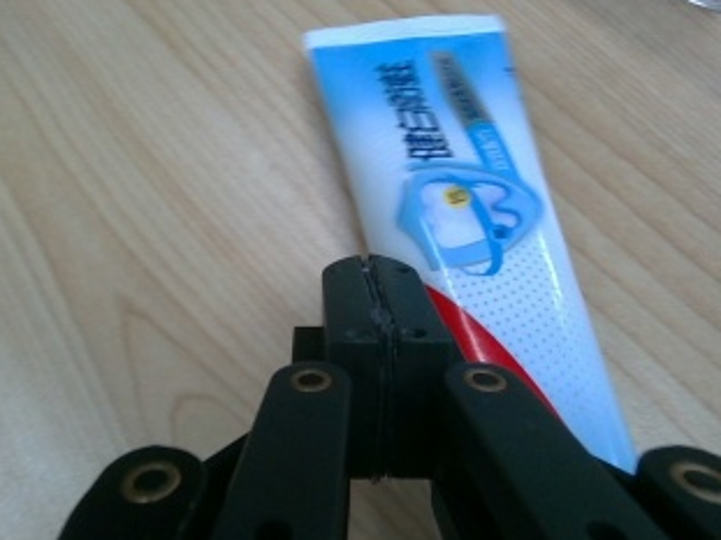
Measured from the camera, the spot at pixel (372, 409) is 0.076 m away.
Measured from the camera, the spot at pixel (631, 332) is 0.128 m away.
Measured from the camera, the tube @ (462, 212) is 0.125 m away.
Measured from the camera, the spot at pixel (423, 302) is 0.085 m away.
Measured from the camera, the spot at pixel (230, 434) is 0.118 m away.
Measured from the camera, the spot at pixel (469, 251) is 0.122 m away.
